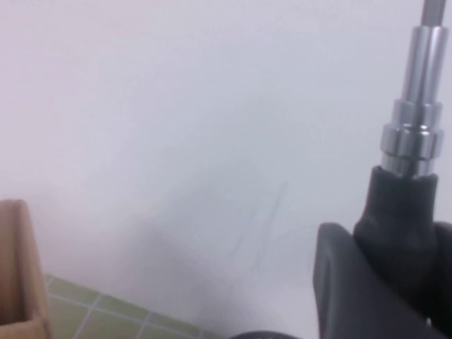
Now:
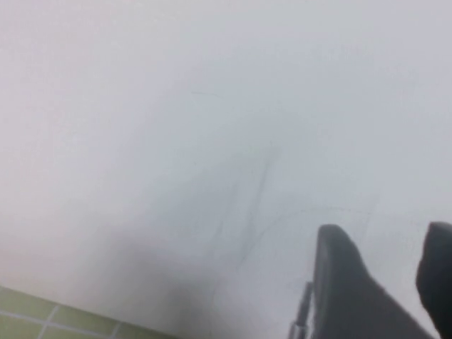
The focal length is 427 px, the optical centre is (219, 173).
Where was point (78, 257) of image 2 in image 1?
[128, 257]
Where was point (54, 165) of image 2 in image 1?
[122, 182]
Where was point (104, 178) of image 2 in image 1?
[160, 194]
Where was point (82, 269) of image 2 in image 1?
[129, 267]
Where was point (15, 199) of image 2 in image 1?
[84, 207]
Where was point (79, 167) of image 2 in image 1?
[142, 185]
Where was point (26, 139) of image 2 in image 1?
[103, 161]
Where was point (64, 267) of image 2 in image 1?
[114, 265]
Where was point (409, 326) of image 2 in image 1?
on the gripper
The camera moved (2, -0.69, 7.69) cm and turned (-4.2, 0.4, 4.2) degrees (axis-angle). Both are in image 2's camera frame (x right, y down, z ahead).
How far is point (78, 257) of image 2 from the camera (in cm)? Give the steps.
Match in image 1: (128, 257)
Lens distortion: small
Corrected for the turn = (128, 257) rotated by (4.2, -0.4, -4.2) degrees = (131, 231)
Disparity in x = 131 − 78 = 53 px
Pixels from centre = 131 − 219 = -88 px
Depth = (focal length × move right − pixels from centre × move ahead) ÷ disparity = (427 × 2 − (-88) × 7.69) ÷ 53 = (854 − (-676.72)) ÷ 53 = 1530.72 ÷ 53 = 28.9 cm
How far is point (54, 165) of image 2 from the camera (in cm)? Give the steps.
Match in image 1: (122, 182)
Lens distortion: small
Corrected for the turn = (122, 182) rotated by (4.2, -0.4, -4.2) degrees = (119, 158)
Disparity in x = 119 − 54 = 65 px
Pixels from centre = 119 − 219 = -100 px
Depth = (focal length × move right − pixels from centre × move ahead) ÷ disparity = (427 × 2 − (-100) × 7.69) ÷ 65 = (854 − (-769)) ÷ 65 = 1623 ÷ 65 = 25.0 cm
